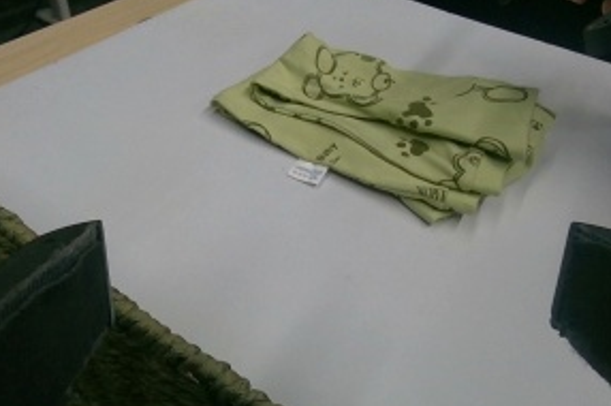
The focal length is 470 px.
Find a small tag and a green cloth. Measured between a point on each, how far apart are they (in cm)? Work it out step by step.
Small tag: at (308, 172), depth ≈ 35.1 cm
Green cloth: at (432, 137), depth ≈ 36.5 cm
Difference across the image ≈ 10.2 cm
Depth difference = 36.5 - 35.1 = 1.4 cm
Distance = √(difference across the image² + depth difference²) = √(10.2² + 1.4²) = 10.3 cm
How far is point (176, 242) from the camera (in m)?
0.296
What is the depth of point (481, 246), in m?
0.320
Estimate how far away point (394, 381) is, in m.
0.247
